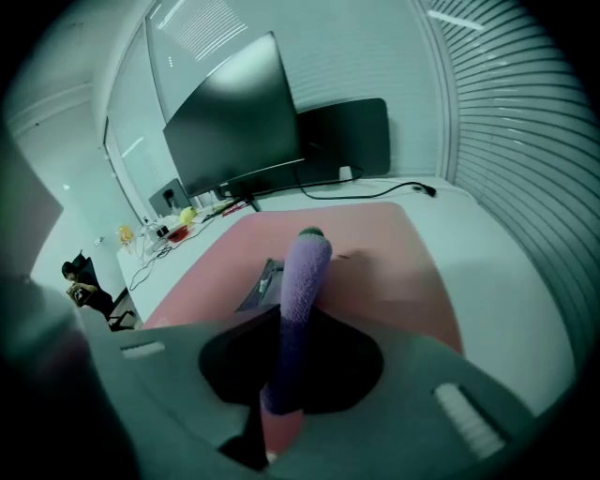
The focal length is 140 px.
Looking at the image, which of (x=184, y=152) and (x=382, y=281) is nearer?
(x=382, y=281)

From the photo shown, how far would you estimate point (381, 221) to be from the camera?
257 mm

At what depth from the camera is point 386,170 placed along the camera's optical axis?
41.4 centimetres

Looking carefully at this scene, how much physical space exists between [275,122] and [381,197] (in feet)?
1.111

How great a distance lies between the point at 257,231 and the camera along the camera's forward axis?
1.149 ft

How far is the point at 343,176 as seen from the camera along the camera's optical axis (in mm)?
479

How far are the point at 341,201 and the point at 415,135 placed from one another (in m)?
0.389

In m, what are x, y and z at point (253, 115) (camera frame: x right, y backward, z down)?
(-0.122, -0.307, -0.329)

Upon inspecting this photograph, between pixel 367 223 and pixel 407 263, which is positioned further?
pixel 367 223

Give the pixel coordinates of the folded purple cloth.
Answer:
(307, 266)

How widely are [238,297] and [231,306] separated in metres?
0.017

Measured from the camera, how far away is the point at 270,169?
390mm

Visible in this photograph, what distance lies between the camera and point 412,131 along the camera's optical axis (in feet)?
1.134

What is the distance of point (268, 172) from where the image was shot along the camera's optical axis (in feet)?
1.304

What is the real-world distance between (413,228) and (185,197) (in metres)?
1.209

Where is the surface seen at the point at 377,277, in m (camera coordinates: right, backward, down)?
(0.102, -0.167, 0.054)

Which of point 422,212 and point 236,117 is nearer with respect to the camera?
point 422,212

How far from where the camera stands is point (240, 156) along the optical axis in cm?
39.5
